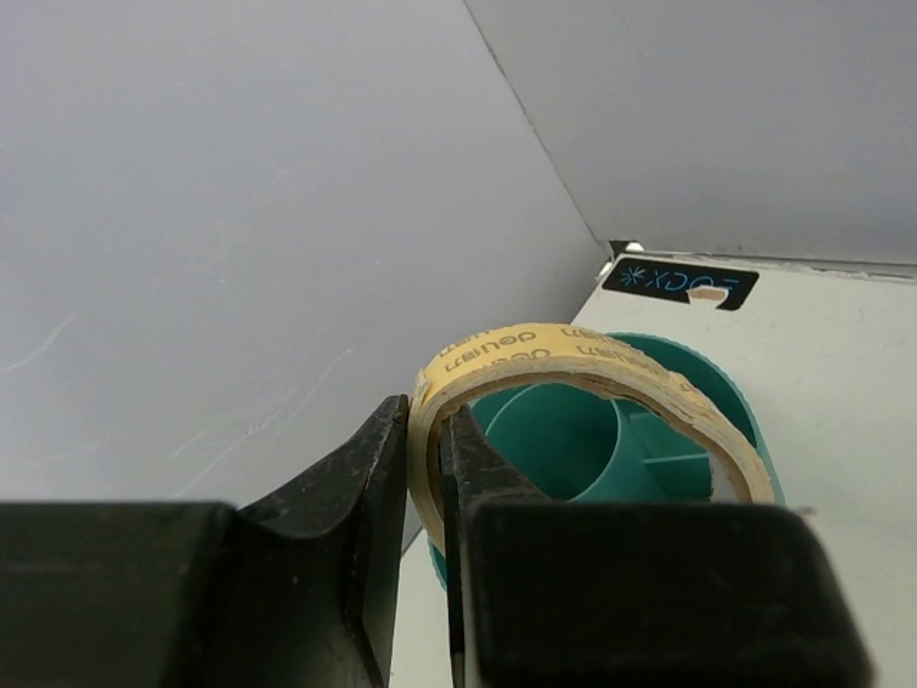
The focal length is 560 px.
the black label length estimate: 4.2 in
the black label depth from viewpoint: 15.7 in
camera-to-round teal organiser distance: 8.2 in
